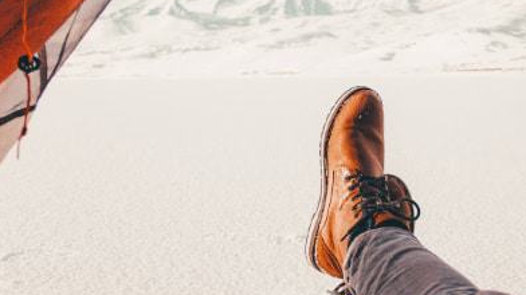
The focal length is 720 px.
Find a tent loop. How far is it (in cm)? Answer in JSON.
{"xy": [28, 54], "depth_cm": 71.7}
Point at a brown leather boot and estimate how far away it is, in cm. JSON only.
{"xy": [354, 181], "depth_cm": 107.7}
